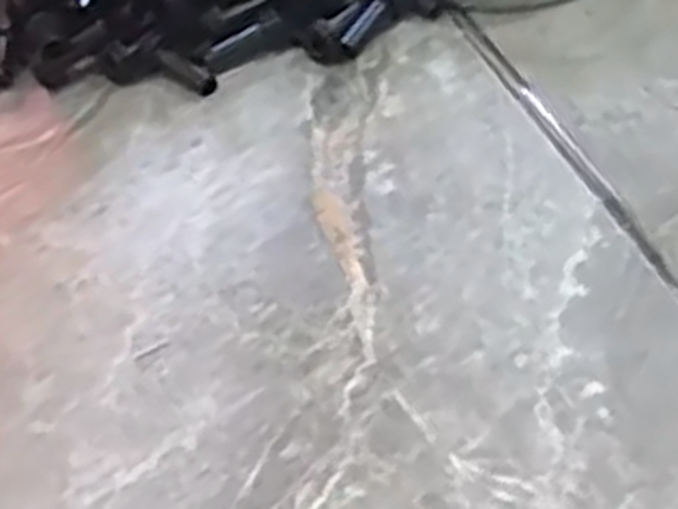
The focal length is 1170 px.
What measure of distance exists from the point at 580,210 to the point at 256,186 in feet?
0.432

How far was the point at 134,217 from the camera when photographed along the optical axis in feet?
1.570

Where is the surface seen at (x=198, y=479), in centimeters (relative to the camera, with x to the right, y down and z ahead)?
(-4.7, 7.5, 40.8)

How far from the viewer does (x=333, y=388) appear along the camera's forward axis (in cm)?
41.9

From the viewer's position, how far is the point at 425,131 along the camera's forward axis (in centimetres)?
48.4

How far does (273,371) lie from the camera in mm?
426

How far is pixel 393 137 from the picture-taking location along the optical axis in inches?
19.05

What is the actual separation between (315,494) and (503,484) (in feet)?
0.204

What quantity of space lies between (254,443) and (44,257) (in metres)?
0.122

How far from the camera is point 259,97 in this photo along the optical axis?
1.670 feet

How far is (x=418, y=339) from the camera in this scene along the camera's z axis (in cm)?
42.7

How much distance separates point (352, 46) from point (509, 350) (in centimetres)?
16.8

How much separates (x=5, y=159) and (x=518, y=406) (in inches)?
9.71

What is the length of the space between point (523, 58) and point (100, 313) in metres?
0.207

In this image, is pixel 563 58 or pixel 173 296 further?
pixel 563 58

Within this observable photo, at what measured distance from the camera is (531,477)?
387mm

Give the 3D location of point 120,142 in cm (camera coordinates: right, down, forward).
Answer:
(-9.3, -4.8, 50.5)

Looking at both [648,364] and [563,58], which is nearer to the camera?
[648,364]

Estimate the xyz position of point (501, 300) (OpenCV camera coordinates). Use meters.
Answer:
(0.060, 0.017, 0.431)

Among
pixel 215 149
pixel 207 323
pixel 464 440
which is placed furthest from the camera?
pixel 215 149

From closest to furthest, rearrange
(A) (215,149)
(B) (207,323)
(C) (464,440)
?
(C) (464,440) < (B) (207,323) < (A) (215,149)

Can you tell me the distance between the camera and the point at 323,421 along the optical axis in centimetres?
41.2
